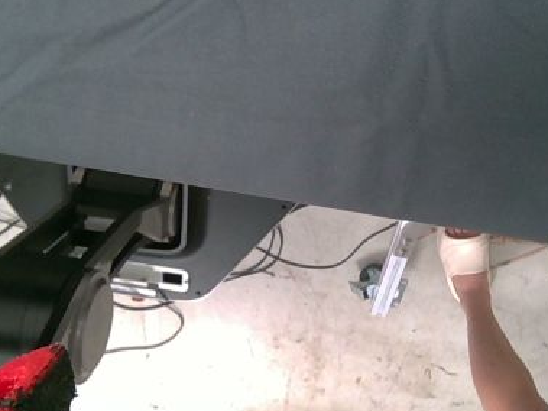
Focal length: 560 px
the depth at the spot at (482, 55) (metres)? Leave out the unit.
=> 0.23
Figure out whether the spot at (405, 162) or the spot at (401, 391) is nearer the camera.
=> spot at (405, 162)
Quick one: depth of the spot at (307, 346) (metres)? Leave out the unit.
=> 1.56
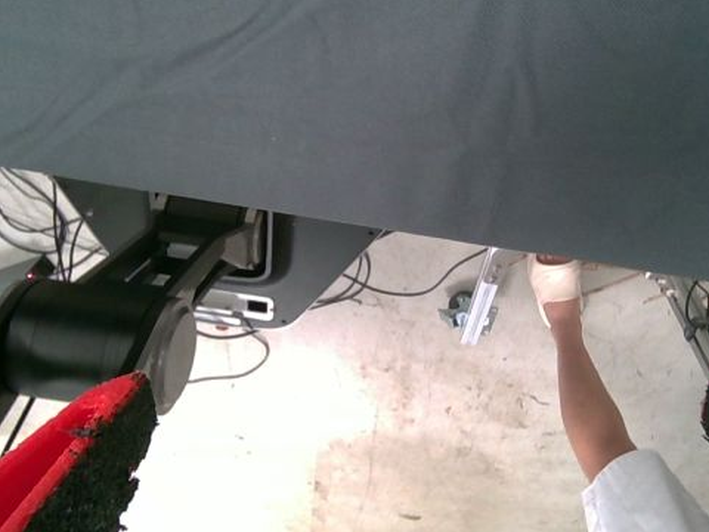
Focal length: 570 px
the depth at the spot at (480, 318) (metres)? Leave out the unit.
=> 1.38
Figure out whether the spot at (6, 316) or the spot at (615, 294) is nearer the camera.
=> spot at (6, 316)
Quick one: depth of the spot at (266, 337) (metres)? Leave out the unit.
=> 1.53
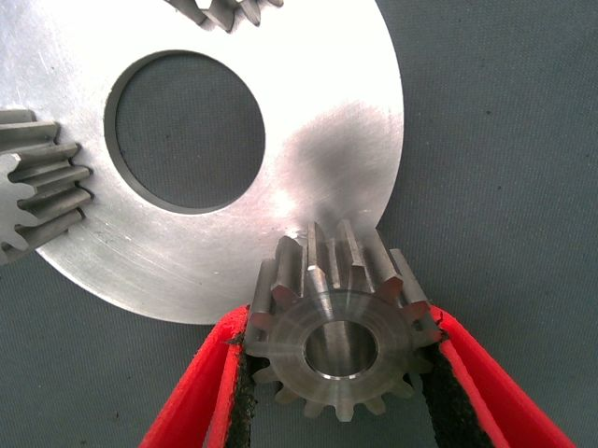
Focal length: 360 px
the depth at the spot at (445, 386) (metres)? Leave out the unit.
=> 0.07
Figure out whether the spot at (263, 120) or the spot at (476, 435) is nearer the camera.
=> spot at (476, 435)
Quick one: depth of the spot at (91, 386) (metres)? Leave out the unit.
=> 0.15
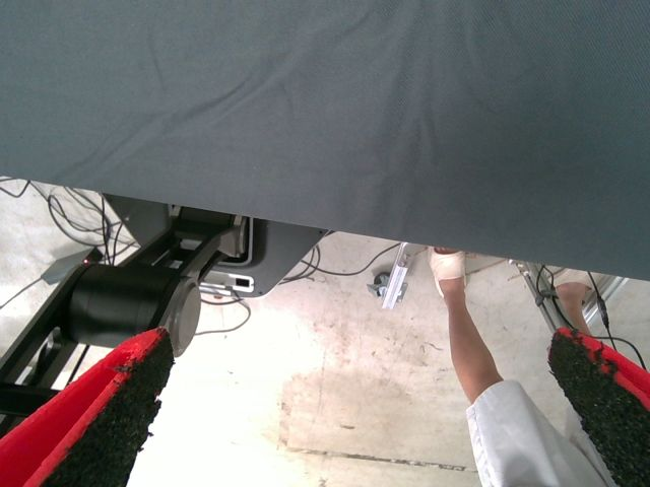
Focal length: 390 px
the depth at the spot at (437, 267) (metres)? Leave out the unit.
=> 1.22
Figure out whether the spot at (40, 208) or the spot at (59, 179) is nearer the camera.
=> spot at (59, 179)
Quick one: depth of the spot at (121, 54) (metres)? Leave out the unit.
=> 0.22
